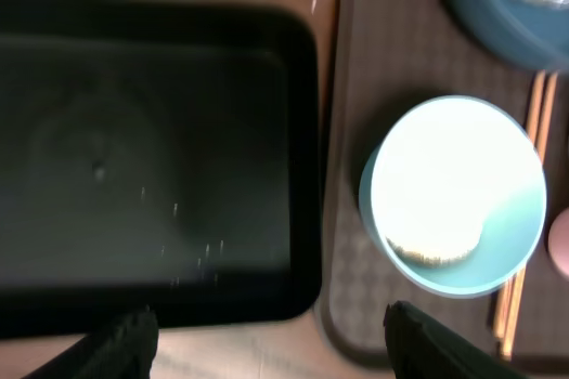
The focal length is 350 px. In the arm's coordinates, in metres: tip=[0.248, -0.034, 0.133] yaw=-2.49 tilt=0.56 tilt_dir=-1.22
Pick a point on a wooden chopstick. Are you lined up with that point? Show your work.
Wooden chopstick: at (551, 88)
Where the gripper would land: (226, 263)
Gap right in the picture ≈ 0.254 m
Gap up in the picture ≈ 0.137 m
Picture right, in the arm's axes = (cos(yaw), sin(yaw)) = (cos(-2.49), sin(-2.49)) = (-0.795, -0.606)
Picture up, in the arm's axes = (-sin(yaw), cos(yaw)) = (0.606, -0.795)
Move = gap right × picture right + gap up × picture up = 0.254 × (-0.795, -0.606) + 0.137 × (0.606, -0.795) = (-0.119, -0.263) m
Target = tip + move = (0.248, -0.034) + (-0.119, -0.263) = (0.129, -0.297) m
Distance to move = √((-0.119)² + (-0.263)²) = 0.289 m
Lined up (within 0.02 m)? 0.289 ≥ 0.02, so no
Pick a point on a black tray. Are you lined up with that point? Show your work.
Black tray: at (119, 174)
Where the gripper would land: (226, 263)
Gap right in the picture ≈ -0.070 m
Gap up in the picture ≈ 0.056 m
Picture right, in the arm's axes = (cos(yaw), sin(yaw)) = (cos(-2.49), sin(-2.49)) = (-0.795, -0.606)
Picture up, in the arm's axes = (-sin(yaw), cos(yaw)) = (0.606, -0.795)
Move = gap right × picture right + gap up × picture up = -0.070 × (-0.795, -0.606) + 0.056 × (0.606, -0.795) = (0.090, -0.002) m
Target = tip + move = (0.248, -0.034) + (0.090, -0.002) = (0.338, -0.036) m
Distance to move = √(0.090² + (-0.002)²) = 0.090 m
Lined up (within 0.02 m)? 0.090 ≥ 0.02, so no
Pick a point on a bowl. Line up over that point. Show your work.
Bowl: at (454, 126)
Where the gripper would land: (226, 263)
Gap right in the picture ≈ 0.160 m
Gap up in the picture ≈ 0.097 m
Picture right, in the arm's axes = (cos(yaw), sin(yaw)) = (cos(-2.49), sin(-2.49)) = (-0.795, -0.606)
Picture up, in the arm's axes = (-sin(yaw), cos(yaw)) = (0.606, -0.795)
Move = gap right × picture right + gap up × picture up = 0.160 × (-0.795, -0.606) + 0.097 × (0.606, -0.795) = (-0.068, -0.174) m
Target = tip + move = (0.248, -0.034) + (-0.068, -0.174) = (0.180, -0.208) m
Distance to move = √((-0.068)² + (-0.174)²) = 0.187 m
Already lined up (within 0.02 m)? 0.187 ≥ 0.02, so no
